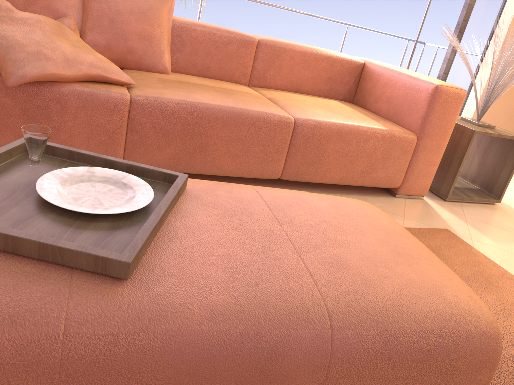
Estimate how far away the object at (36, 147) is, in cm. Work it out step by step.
Edge pixels: (28, 124), (38, 166)
Actual size ≈ 10.0 cm
Size in pixels = √((38 - 28)² + (166 - 124)²) = 43 px
Focal length ≈ 450 px
Depth = focal length · actual size / size in pixels = 450 · 10.0 / 43 = 104.7 cm
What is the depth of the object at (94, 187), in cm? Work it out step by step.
Edge pixels: (36, 189), (152, 189)
Actual size ≈ 25.3 cm
Size in pixels = 152 - 36 = 116 px
Depth = focal length · actual size / size in pixels = 450 · 25.3 / 116 = 98.1 cm
